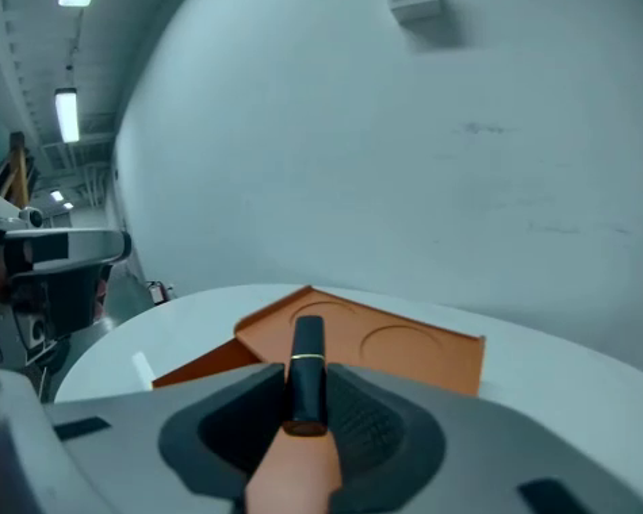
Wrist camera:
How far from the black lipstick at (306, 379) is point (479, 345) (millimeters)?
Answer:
172 mm
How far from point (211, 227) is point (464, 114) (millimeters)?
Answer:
836 mm
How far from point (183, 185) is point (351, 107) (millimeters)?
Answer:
827 mm
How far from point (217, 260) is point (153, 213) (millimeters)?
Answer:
915 mm
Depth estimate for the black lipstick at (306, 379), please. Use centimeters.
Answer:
10.2 cm
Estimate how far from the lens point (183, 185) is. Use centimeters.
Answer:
80.0 cm
